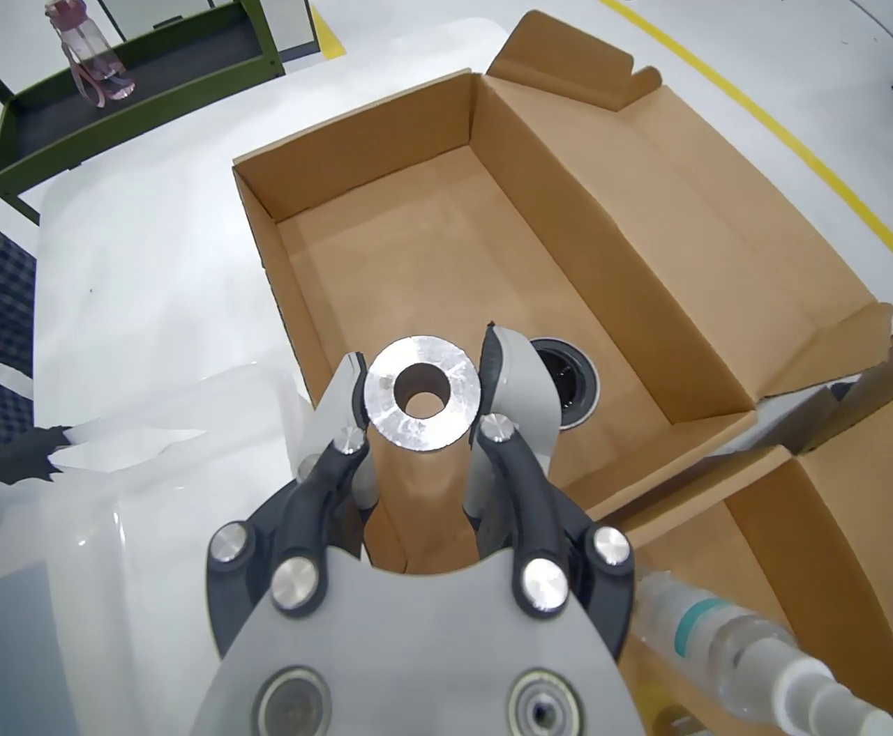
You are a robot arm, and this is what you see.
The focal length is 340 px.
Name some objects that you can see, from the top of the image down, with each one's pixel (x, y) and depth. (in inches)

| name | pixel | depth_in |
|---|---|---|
| brown cardboard box | [559, 189] | 9.4 |
| black round part | [575, 378] | 7.0 |

